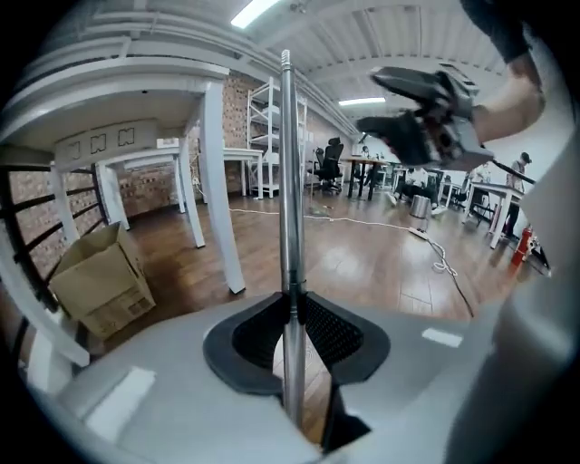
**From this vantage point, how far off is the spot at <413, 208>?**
Approximately 1516mm.

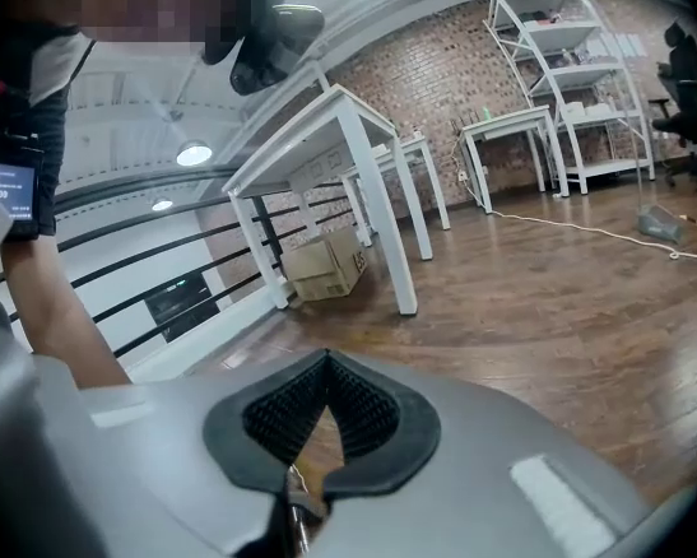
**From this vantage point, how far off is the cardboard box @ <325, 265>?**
Approximately 869mm.

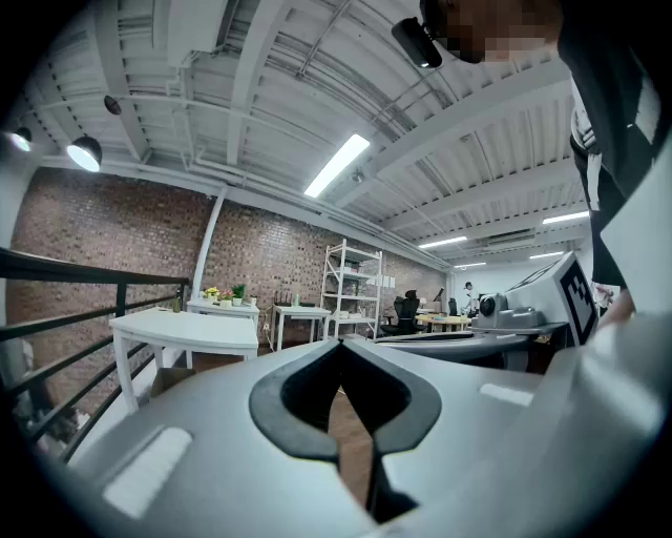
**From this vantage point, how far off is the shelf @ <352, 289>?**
Approximately 3312mm.

